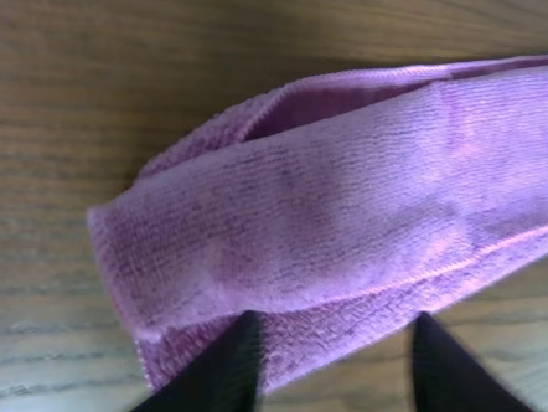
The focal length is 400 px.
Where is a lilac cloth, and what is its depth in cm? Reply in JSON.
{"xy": [377, 186], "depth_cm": 14.7}
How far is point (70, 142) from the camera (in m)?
0.14
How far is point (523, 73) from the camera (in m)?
0.20
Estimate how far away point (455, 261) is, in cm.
17.6
